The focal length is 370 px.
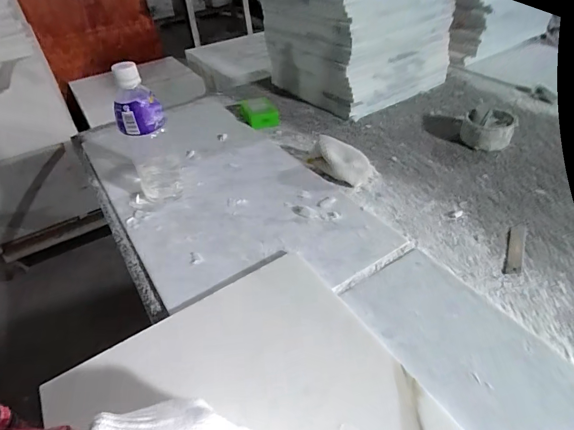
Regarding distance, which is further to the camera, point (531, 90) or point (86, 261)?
point (86, 261)

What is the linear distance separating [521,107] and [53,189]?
1623mm

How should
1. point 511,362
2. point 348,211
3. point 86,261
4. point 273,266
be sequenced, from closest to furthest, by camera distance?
point 511,362 → point 273,266 → point 348,211 → point 86,261

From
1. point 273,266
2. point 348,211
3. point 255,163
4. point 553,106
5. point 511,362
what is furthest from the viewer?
point 553,106

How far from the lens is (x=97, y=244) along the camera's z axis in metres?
1.621

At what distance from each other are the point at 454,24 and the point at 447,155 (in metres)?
0.357

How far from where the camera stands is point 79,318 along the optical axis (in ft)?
5.460

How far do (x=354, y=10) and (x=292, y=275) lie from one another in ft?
1.498

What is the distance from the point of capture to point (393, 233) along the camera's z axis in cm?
50.4

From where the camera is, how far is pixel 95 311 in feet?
5.473

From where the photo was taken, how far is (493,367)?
355 mm

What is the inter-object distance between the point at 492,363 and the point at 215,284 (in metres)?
0.307

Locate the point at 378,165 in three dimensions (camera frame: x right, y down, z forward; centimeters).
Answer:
(15.4, -8.3, 62.5)

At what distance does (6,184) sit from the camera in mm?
1478

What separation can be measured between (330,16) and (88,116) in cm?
191.5

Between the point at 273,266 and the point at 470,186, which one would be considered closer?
the point at 273,266

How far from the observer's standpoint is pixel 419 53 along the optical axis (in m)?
0.751

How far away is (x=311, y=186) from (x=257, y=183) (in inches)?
3.48

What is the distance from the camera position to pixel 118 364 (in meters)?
0.386

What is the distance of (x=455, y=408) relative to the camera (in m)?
0.332

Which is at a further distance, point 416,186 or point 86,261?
point 86,261

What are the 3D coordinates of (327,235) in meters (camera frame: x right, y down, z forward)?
(0.056, 0.028, 0.509)

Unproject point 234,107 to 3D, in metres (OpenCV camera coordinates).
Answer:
(-0.121, -0.245, 0.853)
